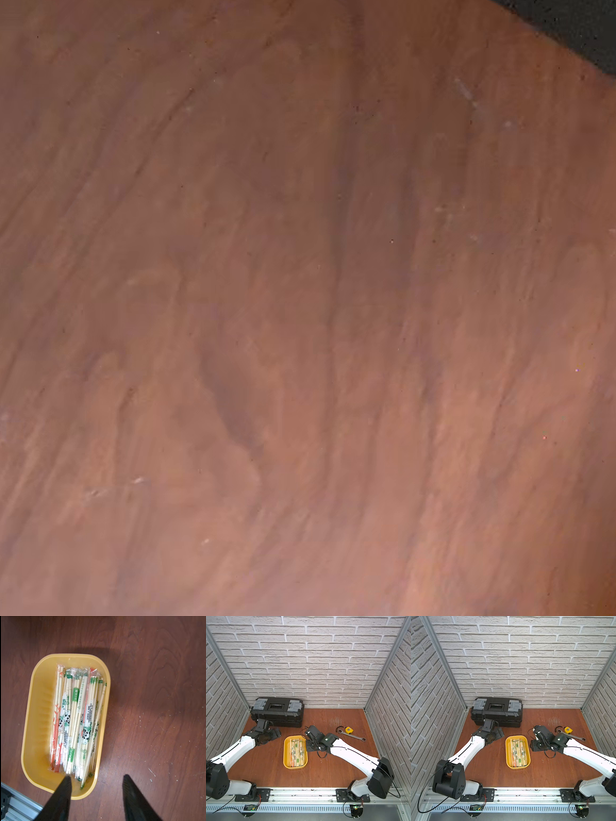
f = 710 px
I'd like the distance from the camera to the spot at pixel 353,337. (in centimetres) About 21.1cm.
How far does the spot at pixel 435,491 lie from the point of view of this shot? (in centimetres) Somewhere near 20.8cm.
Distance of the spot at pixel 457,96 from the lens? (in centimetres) Estimated at 21.8cm.
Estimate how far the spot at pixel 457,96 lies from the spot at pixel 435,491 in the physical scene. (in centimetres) I get 11.2cm.
